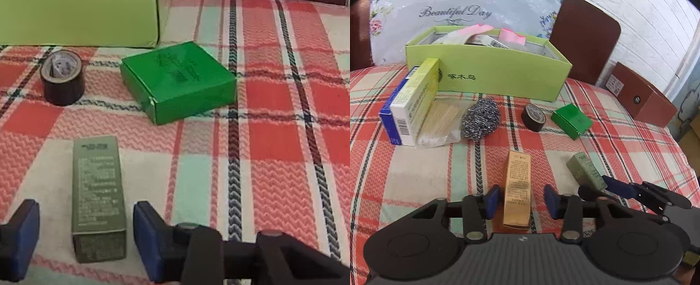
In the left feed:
the point at (73,25) depth beyond the black tape roll near (63,78): 2 inches.
deeper object, the bright green box near (179,80) vs the olive-green box near (98,199): The bright green box.
point-to-point distance the bright green box near (179,80)–the olive-green box near (98,199): 5 inches.
camera-to-point at (260,153) distance: 9 inches.
farther of the point at (302,159) and the point at (112,229): The point at (302,159).
the point at (177,164) range from camera: 8 inches.
the point at (194,2) depth from viewpoint: 15 inches.
measured depth of the point at (286,252): 4 inches.
